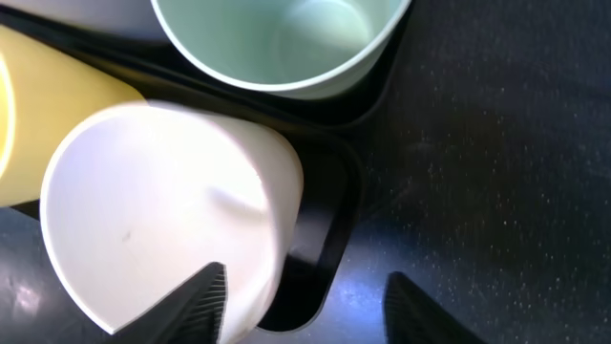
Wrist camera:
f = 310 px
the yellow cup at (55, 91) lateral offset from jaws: Left: 3.5 in.
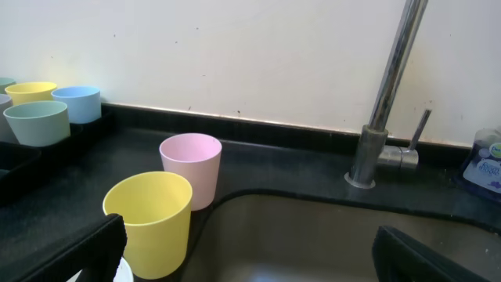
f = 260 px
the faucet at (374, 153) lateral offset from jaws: Right: 7.2 in.
